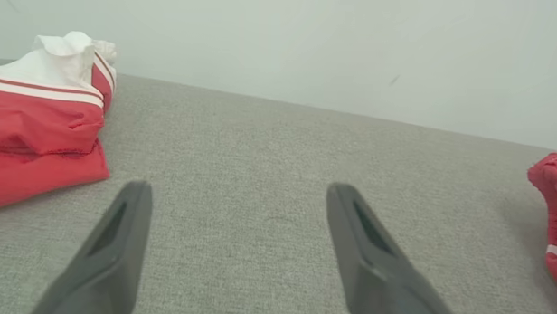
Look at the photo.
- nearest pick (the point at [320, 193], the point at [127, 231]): point at [127, 231]
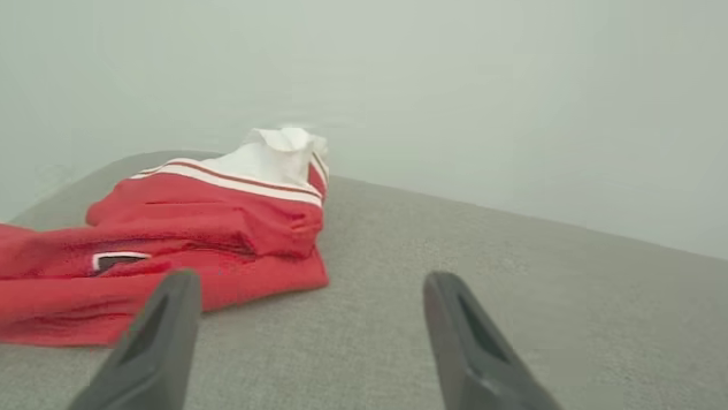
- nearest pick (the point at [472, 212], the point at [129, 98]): point at [472, 212]
